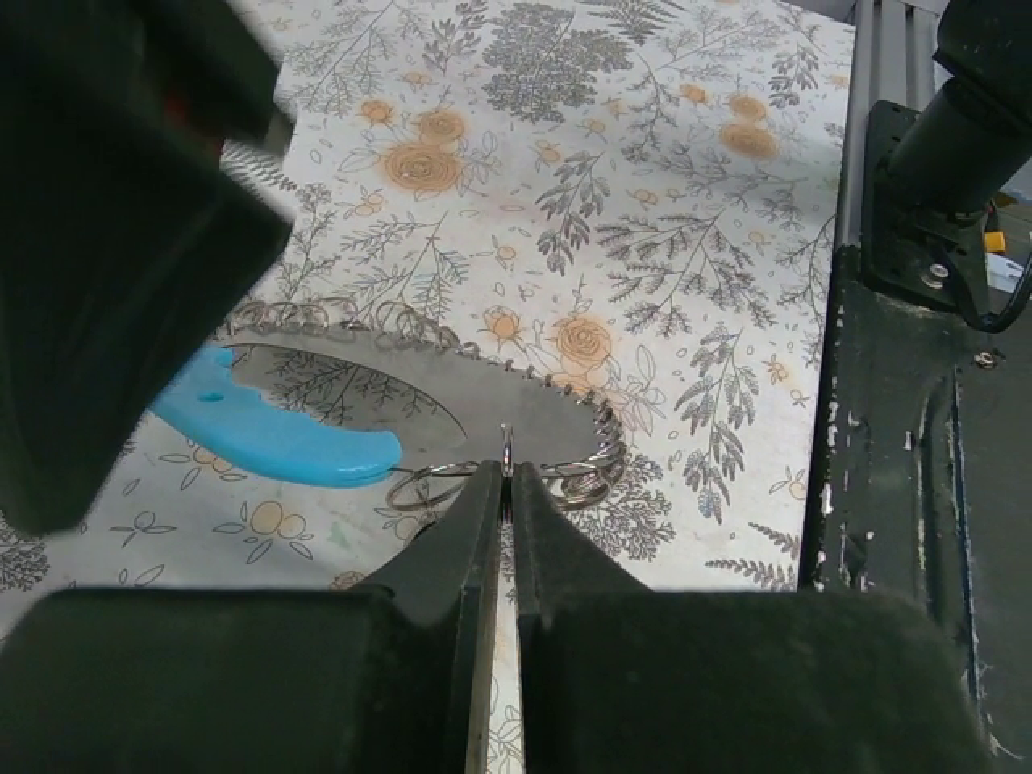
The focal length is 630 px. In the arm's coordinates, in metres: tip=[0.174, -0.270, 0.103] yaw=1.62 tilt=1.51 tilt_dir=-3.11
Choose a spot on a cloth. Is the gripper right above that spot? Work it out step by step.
Cloth: at (592, 184)
Where the gripper would land: (468, 599)
Offset right in the image ≈ 0.060 m
Offset up in the image ≈ 0.239 m
Image right, in the arm's axes = (cos(yaw), sin(yaw)) = (cos(1.62), sin(1.62)) = (-0.049, 0.999)
Image up, in the arm's axes = (-sin(yaw), cos(yaw)) = (-0.999, -0.049)
Move = offset right · image right + offset up · image up = 0.060 · (-0.049, 0.999) + 0.239 · (-0.999, -0.049) = (-0.242, 0.048) m
New position = tip + move = (0.174, -0.270) + (-0.242, 0.048) = (-0.068, -0.222) m
Length of the move = √((-0.242)² + 0.048²) = 0.247 m
Lined up (within 0.02 m)? 0.247 ≥ 0.02, so no
